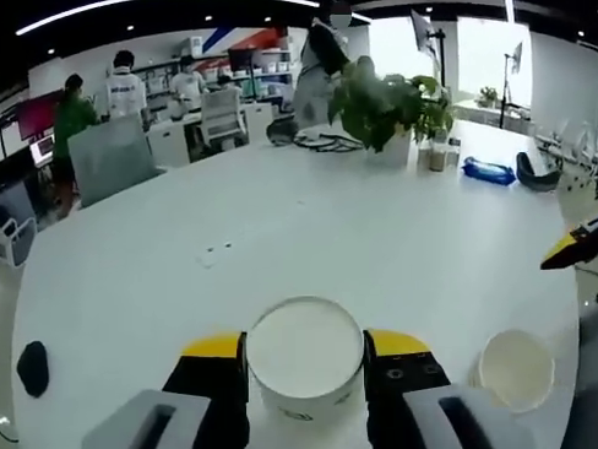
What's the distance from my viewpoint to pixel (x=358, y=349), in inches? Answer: Around 3.8 in.
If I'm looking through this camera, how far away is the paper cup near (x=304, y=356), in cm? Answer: Around 10.0 cm.
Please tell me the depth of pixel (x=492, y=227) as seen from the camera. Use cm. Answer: Around 43.0 cm.
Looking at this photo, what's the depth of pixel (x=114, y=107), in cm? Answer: Around 147.5 cm.
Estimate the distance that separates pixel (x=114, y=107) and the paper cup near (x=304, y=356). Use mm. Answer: Around 2189 mm.
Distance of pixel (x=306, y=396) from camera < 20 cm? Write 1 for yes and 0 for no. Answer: 1
